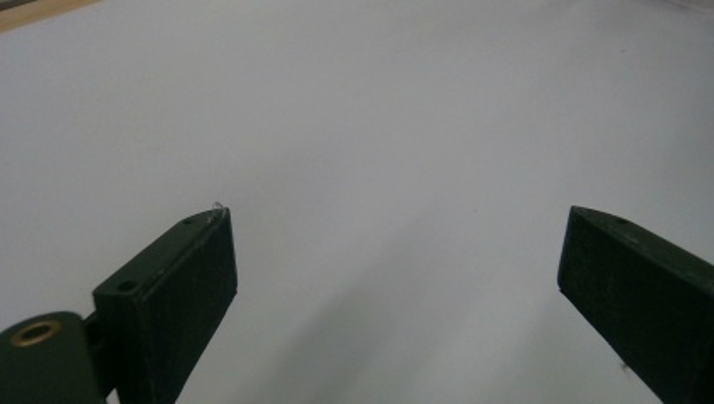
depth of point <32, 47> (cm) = 25.7
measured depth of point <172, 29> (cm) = 27.4
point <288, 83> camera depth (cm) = 23.8
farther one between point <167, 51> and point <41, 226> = point <167, 51>
